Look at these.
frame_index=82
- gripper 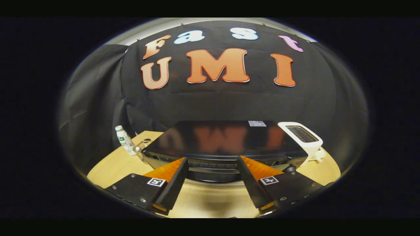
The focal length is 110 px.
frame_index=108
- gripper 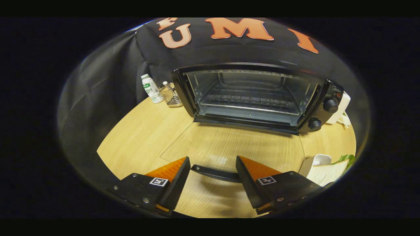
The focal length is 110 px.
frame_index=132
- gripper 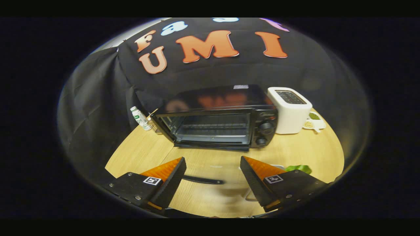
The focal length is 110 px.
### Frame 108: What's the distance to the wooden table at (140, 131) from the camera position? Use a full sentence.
Measured from the camera, the wooden table at (140, 131) is 37.7 cm away.

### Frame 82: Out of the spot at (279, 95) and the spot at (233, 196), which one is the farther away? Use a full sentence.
In terms of distance to the camera, between the spot at (279, 95) and the spot at (233, 196) the larger belongs to the spot at (279, 95).

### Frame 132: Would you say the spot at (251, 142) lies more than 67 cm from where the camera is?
No.

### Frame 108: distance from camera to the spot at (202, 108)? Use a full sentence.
The depth of the spot at (202, 108) is 31.6 cm.

